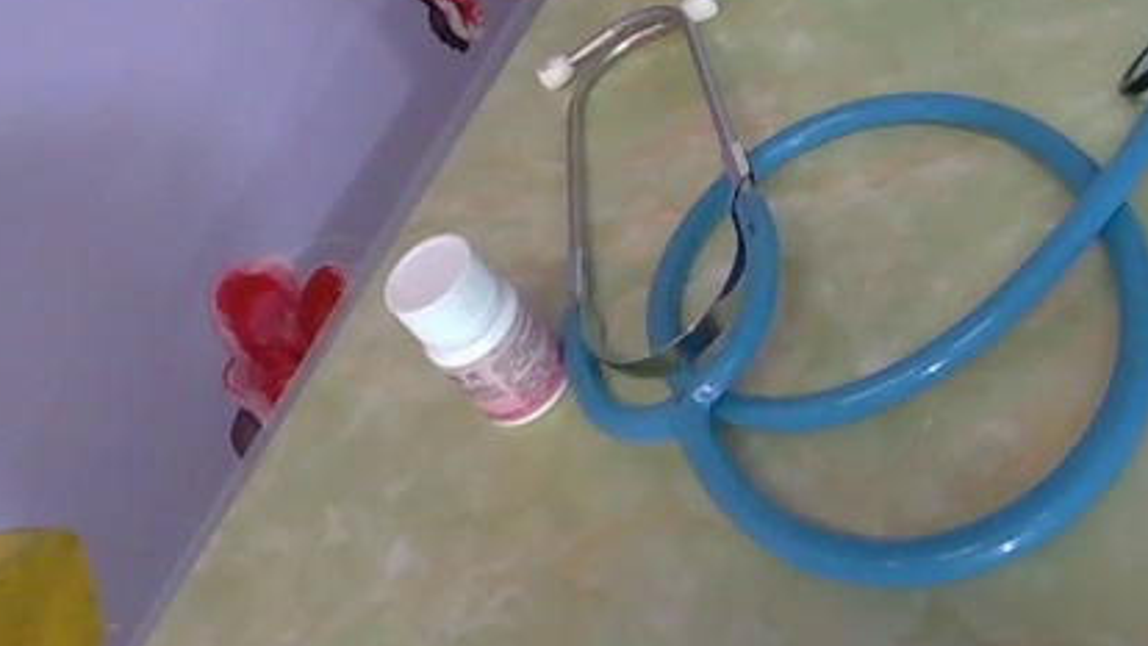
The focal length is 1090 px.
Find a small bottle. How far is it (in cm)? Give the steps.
Pixel: (475, 331)
Endpoints: (404, 255), (553, 404)
Apparent span = sqrt((553 - 404)^2 + (404 - 255)^2) = 211 px
Physical span ≈ 5.6 cm
Depth = focal length * physical span / apparent span = 1090 * 5.6 / 211 = 28.9 cm
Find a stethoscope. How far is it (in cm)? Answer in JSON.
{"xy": [705, 353], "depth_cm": 26.7}
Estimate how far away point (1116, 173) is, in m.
0.240
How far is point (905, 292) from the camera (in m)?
0.264
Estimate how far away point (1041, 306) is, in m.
0.243
